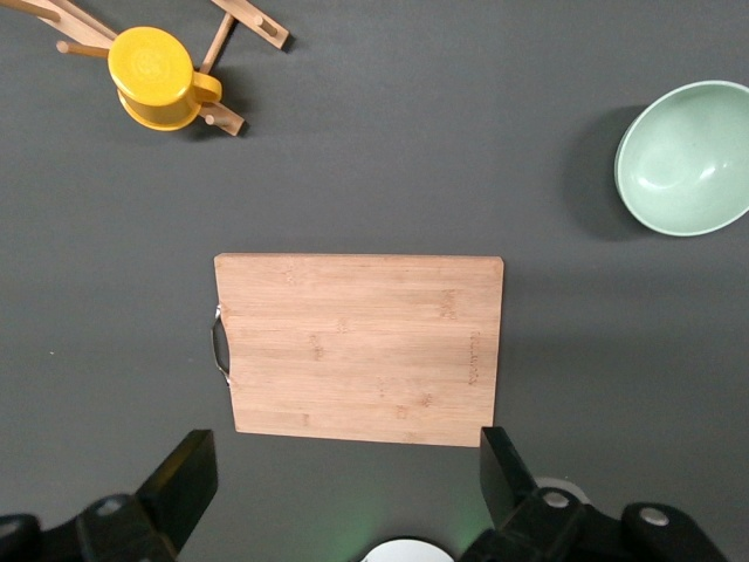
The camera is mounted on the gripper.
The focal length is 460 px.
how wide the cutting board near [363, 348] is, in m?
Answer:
0.325 m
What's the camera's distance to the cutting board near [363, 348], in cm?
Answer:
53.9 cm
